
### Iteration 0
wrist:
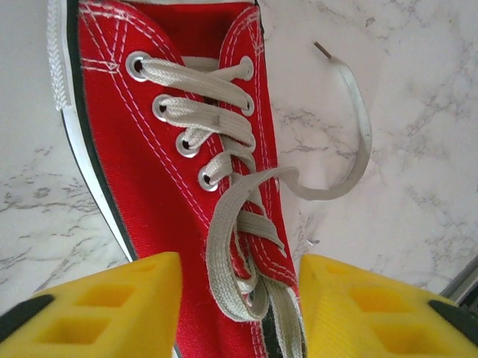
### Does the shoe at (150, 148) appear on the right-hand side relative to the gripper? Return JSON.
{"result": false}


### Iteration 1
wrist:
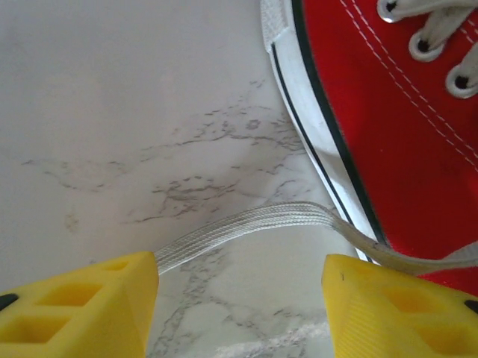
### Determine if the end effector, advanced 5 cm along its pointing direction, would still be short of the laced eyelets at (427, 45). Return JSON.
{"result": false}

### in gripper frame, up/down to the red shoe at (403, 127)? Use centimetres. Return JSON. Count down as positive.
{"down_cm": -4.3}

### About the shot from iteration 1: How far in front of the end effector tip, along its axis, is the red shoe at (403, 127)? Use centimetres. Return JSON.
{"result_cm": 1.8}

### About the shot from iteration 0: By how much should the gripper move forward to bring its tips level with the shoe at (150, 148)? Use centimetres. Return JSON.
{"result_cm": 3.3}

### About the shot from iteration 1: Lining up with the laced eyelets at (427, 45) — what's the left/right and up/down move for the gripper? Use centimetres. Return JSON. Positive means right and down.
{"right_cm": 5.5, "down_cm": -6.5}

